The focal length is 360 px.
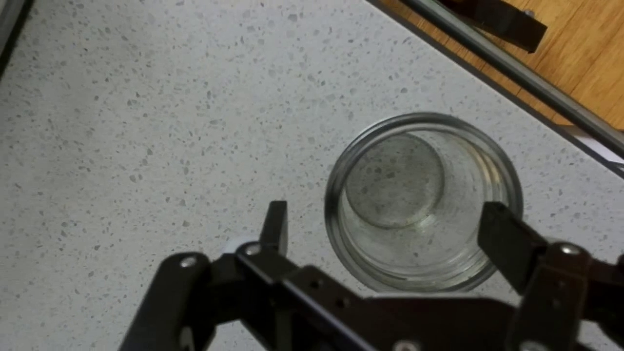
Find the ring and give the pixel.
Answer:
(333, 195)

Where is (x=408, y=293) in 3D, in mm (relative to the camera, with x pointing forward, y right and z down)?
(225, 59, 73)

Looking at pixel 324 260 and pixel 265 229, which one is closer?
pixel 265 229

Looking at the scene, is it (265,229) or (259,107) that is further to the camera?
(259,107)

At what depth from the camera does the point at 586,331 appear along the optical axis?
24.8cm

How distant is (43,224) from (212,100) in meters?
0.14

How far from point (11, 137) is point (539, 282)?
28.4 cm

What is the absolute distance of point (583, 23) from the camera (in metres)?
1.04

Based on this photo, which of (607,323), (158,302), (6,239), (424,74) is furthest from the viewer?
(6,239)

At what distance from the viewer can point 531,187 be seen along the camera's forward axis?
228mm

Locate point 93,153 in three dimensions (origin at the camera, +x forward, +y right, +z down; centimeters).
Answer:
(22.5, -13.9, -1.5)

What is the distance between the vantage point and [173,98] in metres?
0.22

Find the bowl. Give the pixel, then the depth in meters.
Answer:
[395,180], 0.226 meters

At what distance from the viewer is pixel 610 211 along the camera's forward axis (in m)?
0.23

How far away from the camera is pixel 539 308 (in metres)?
0.08

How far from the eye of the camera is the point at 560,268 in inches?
3.92

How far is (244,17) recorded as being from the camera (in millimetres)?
209

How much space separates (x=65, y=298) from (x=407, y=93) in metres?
0.26

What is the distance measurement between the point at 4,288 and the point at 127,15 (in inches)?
7.92
